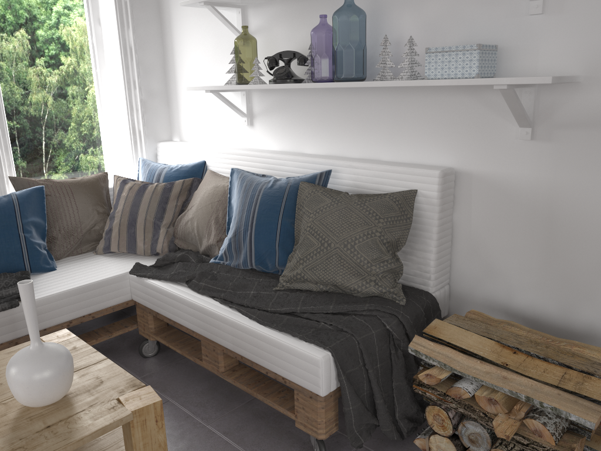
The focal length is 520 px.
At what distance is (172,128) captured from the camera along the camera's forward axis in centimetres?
336

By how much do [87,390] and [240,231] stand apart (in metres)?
1.01

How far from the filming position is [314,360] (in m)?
1.63

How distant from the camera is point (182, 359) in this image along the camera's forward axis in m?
2.48

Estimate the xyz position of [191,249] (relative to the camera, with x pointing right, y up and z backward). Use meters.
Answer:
(-0.54, -0.12, -2.56)

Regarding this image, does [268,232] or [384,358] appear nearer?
[384,358]

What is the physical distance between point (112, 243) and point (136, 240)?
4.9 inches

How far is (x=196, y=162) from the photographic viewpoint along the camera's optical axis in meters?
2.98

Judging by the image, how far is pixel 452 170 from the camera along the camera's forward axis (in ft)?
6.59

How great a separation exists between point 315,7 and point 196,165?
43.2 inches

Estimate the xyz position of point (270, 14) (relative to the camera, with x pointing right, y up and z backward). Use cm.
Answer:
(-15, 103, -256)

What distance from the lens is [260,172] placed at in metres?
2.66

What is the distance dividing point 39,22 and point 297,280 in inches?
87.8

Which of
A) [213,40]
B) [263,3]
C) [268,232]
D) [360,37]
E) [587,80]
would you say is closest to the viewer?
[587,80]

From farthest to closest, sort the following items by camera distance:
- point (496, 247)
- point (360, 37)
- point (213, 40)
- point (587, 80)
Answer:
point (360, 37)
point (213, 40)
point (496, 247)
point (587, 80)

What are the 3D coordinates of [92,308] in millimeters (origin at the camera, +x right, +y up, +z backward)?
(-925, -366, -2313)

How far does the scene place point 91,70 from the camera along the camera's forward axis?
3.22 m

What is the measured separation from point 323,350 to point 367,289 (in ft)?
1.09

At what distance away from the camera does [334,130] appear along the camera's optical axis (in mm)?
2429

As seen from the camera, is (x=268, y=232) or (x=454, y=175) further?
(x=268, y=232)

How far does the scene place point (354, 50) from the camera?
938 centimetres

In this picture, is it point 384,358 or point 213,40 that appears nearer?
point 384,358

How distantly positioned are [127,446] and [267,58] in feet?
5.67
